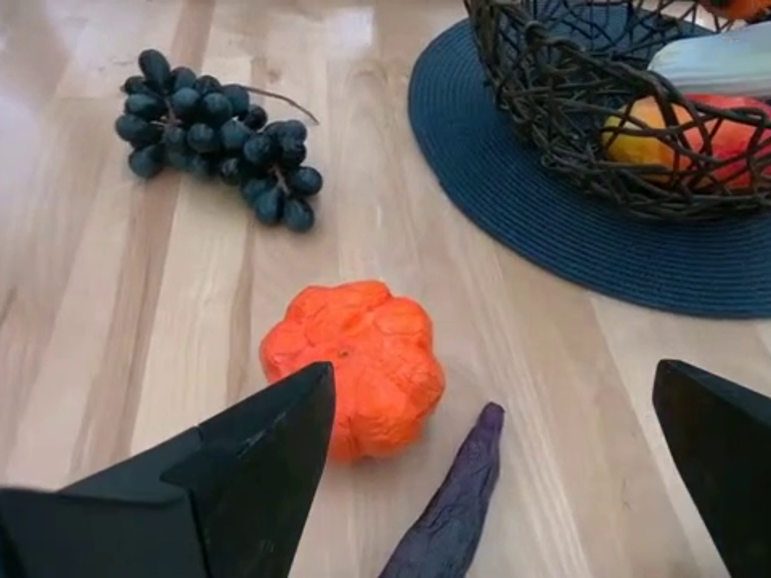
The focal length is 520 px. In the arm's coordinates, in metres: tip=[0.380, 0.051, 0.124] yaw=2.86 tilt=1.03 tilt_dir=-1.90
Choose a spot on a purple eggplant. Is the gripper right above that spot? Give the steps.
Purple eggplant: at (450, 506)
Going straight down, the gripper lands at: (445, 522)
Offset right in the image ≈ 0.002 m
Offset up in the image ≈ 0.006 m
Image right, in the arm's axes = (cos(yaw), sin(yaw)) = (cos(2.86), sin(2.86)) = (-0.961, 0.278)
Image up, in the arm's axes = (-sin(yaw), cos(yaw)) = (-0.278, -0.961)
Move = offset right × image right + offset up × image up = 0.002 × (-0.961, 0.278) + 0.006 × (-0.278, -0.961) = (-0.004, -0.005) m
Goal = tip + move = (0.380, 0.051) + (-0.004, -0.005) = (0.376, 0.046) m
Distance to move = √((-0.004)² + (-0.005)²) = 0.006 m
Lined up (within 0.02 m)? 0.006 < 0.02, so yes
